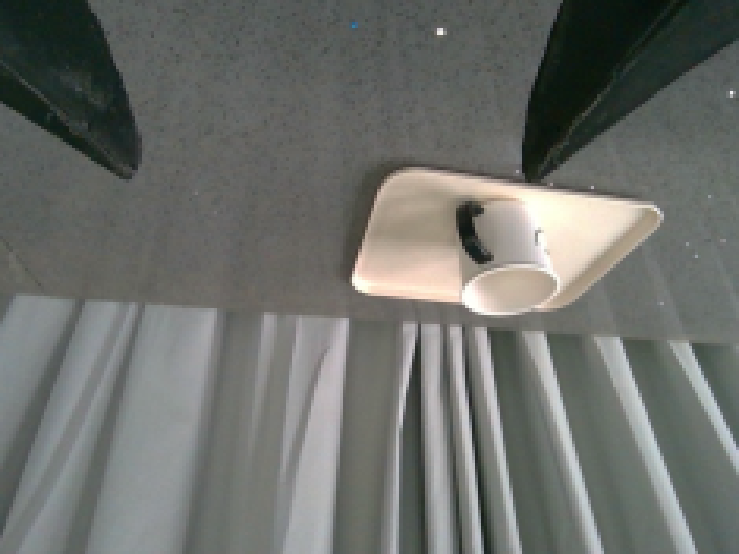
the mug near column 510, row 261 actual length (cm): 12.1
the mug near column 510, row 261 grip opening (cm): 8.2
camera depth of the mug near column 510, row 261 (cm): 41.8
